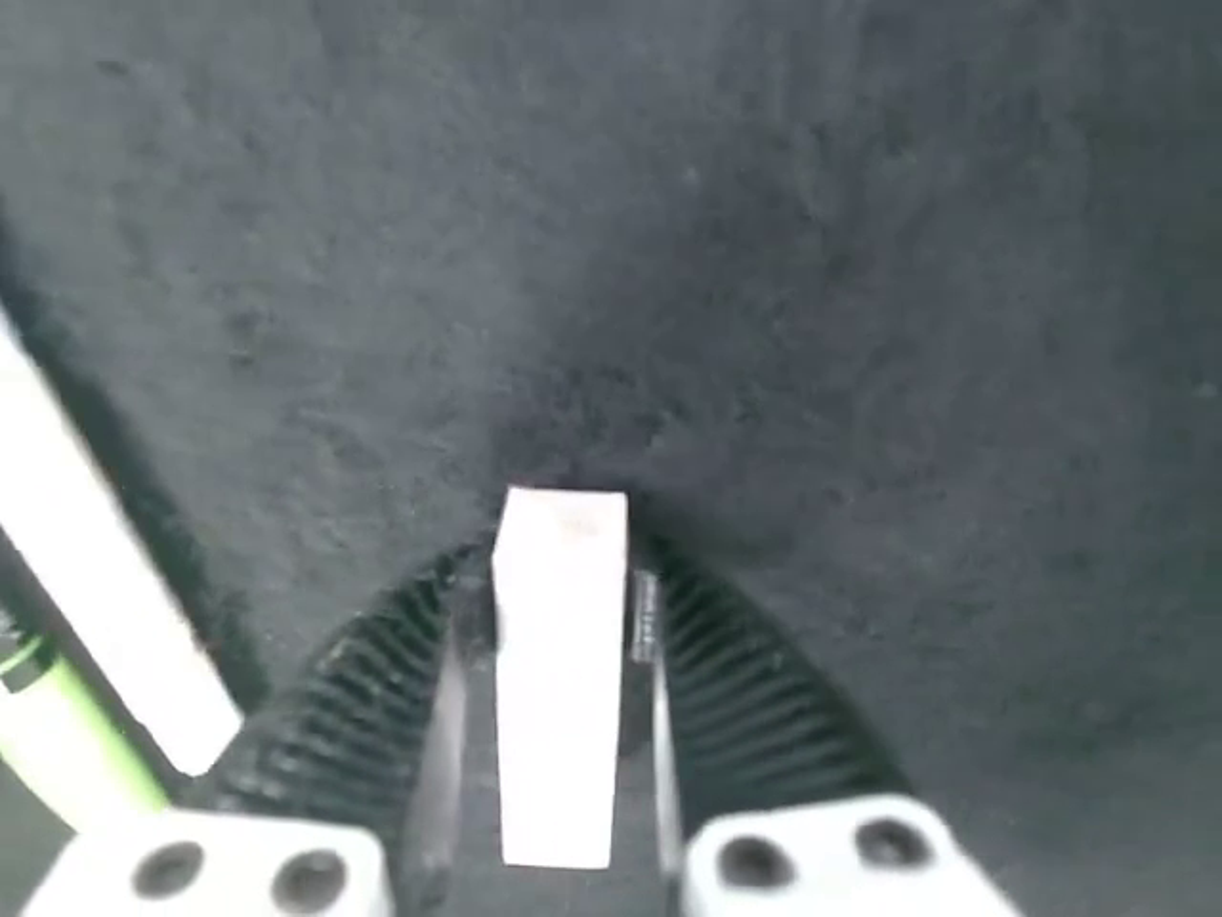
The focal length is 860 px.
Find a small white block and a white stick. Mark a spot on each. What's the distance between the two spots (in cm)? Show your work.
Small white block: at (558, 669), depth ≈ 12.1 cm
White stick: at (96, 574), depth ≈ 12.2 cm
Gap across the image ≈ 6.6 cm
Depth gap = 12.2 - 12.1 = 0.1 cm
Straight-line distance = sqrt(gap across the image^2 + depth gap^2) = sqrt(6.6^2 + 0.1^2) = 6.6 cm
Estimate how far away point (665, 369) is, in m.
0.113
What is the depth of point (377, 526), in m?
0.128
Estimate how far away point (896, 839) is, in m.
0.078
